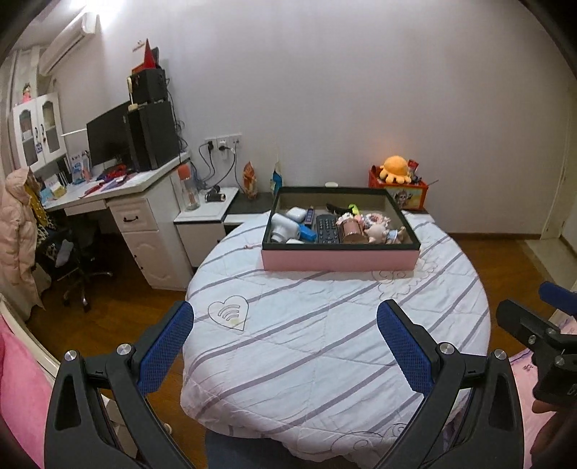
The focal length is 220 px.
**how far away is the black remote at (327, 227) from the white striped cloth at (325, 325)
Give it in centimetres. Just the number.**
21.8

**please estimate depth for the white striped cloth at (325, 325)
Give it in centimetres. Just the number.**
29.5

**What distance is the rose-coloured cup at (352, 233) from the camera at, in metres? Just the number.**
0.393

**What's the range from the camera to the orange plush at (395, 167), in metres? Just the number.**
1.068

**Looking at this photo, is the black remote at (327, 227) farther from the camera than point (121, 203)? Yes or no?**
no

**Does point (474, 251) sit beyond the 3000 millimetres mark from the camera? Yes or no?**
no

